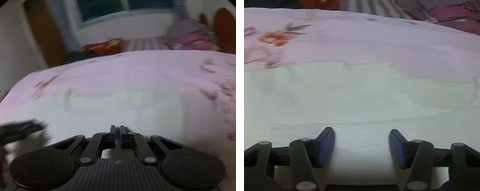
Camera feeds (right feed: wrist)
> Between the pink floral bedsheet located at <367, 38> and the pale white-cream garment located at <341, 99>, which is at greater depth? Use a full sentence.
Measured from the camera, the farther of the pink floral bedsheet located at <367, 38> and the pale white-cream garment located at <341, 99> is the pink floral bedsheet.
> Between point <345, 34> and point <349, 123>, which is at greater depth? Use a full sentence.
Measured from the camera, the farther of point <345, 34> and point <349, 123> is point <345, 34>.
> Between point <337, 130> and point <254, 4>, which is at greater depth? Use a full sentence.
Measured from the camera, the farther of point <337, 130> and point <254, 4> is point <254, 4>.
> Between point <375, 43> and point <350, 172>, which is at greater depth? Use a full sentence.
Measured from the camera, the farther of point <375, 43> and point <350, 172> is point <375, 43>.
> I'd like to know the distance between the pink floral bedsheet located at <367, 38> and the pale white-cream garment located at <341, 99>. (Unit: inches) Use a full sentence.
Going straight from the pink floral bedsheet located at <367, 38> to the pale white-cream garment located at <341, 99> covers 5.8 in.
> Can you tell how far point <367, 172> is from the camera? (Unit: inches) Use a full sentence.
From where the picture was taken, point <367, 172> is about 5.6 in away.
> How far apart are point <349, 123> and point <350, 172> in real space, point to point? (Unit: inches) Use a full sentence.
The distance from point <349, 123> to point <350, 172> is 1.9 in.
